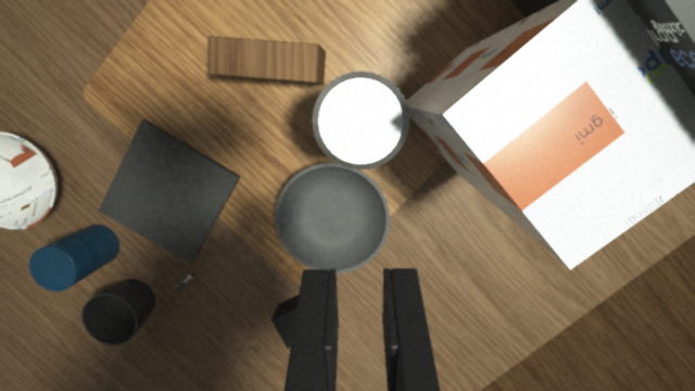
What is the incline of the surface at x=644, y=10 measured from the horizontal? Roughly 77 deg
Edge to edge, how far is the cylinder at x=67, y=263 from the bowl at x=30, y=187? Roughly 2.2 centimeters
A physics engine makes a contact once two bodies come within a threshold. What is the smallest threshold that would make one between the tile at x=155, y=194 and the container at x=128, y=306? Roughly 4.5 centimeters
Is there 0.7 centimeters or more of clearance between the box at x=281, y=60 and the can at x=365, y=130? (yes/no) Yes
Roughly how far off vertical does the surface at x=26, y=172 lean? Roughly 90 deg
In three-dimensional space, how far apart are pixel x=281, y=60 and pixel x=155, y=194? Roughly 17.2 centimeters
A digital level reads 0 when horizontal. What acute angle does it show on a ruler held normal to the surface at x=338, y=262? Roughly 36 deg
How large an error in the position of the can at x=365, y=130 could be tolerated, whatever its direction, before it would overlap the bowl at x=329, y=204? Roughly 1.6 centimeters
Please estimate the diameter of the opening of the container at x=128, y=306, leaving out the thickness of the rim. Roughly 4.7 centimeters
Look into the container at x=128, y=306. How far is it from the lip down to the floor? Roughly 3.7 centimeters
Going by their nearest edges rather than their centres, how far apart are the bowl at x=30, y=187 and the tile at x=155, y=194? Roughly 3.3 centimeters
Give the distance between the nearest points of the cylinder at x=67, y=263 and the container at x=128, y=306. Roughly 1.8 centimeters
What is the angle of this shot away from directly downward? Roughly 13 deg
